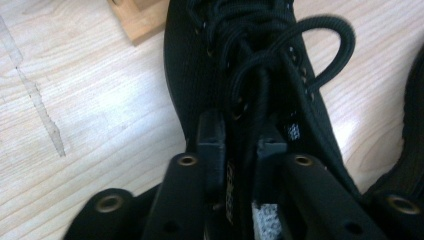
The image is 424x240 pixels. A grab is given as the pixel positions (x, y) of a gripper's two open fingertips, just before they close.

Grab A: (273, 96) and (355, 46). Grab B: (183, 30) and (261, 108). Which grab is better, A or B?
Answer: A

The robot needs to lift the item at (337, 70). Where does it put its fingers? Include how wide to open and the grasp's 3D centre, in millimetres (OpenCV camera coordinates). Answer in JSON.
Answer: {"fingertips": [[283, 78], [332, 47]], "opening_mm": 33, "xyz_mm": [51, -31, 115]}

